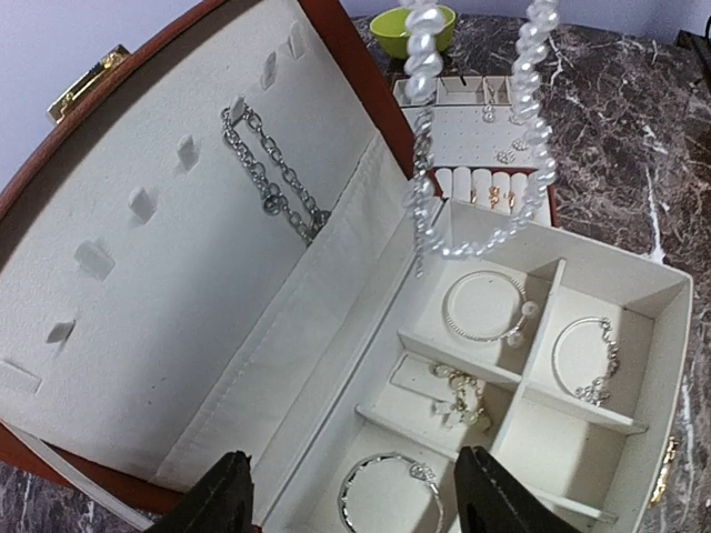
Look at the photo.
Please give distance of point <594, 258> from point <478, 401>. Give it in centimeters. 11.5 centimeters
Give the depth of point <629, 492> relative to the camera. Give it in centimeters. 13.7 centimeters
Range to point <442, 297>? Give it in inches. 10.4 inches
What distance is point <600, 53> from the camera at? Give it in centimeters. 37.0 centimeters
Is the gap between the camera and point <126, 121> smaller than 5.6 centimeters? no
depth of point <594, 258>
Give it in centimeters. 19.8 centimeters
